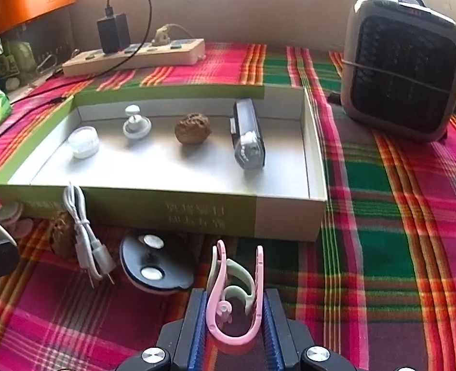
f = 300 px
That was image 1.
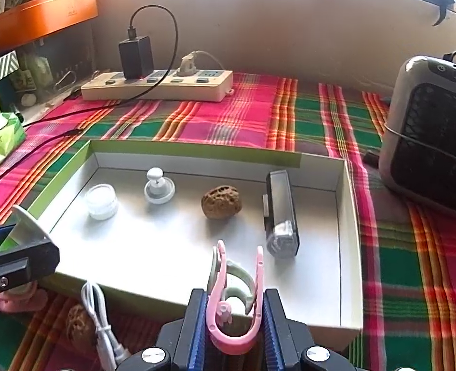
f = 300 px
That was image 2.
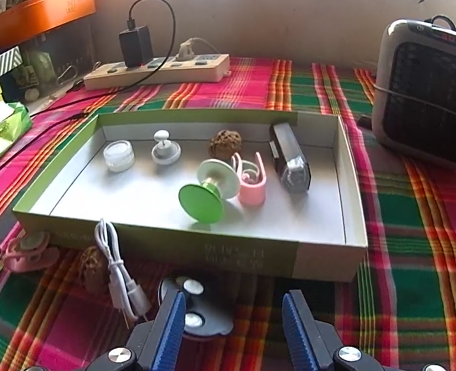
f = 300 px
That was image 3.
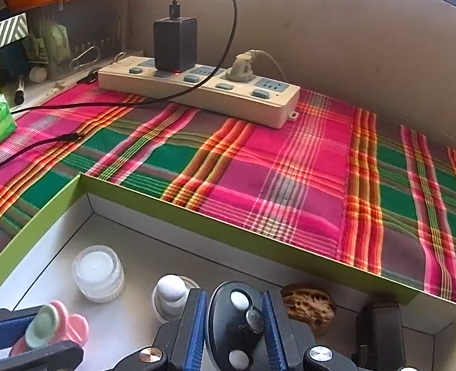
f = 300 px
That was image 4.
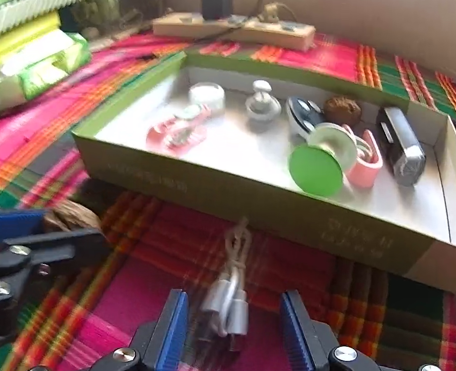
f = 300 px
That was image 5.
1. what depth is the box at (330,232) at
12.9 cm.
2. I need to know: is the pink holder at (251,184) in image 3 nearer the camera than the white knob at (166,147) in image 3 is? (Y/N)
Y.
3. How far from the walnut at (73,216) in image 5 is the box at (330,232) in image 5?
Close to 12.0 cm.
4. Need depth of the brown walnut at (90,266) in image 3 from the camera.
About 14.7 cm.
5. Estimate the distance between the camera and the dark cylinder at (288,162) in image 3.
Around 20.9 cm.
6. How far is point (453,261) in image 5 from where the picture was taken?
10.8 cm or so.
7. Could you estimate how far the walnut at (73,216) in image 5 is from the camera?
Roughly 12.6 cm from the viewpoint.
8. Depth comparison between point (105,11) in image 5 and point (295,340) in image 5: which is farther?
Point (105,11) in image 5, by depth.
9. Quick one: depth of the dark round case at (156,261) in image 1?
It's about 14.2 cm away.
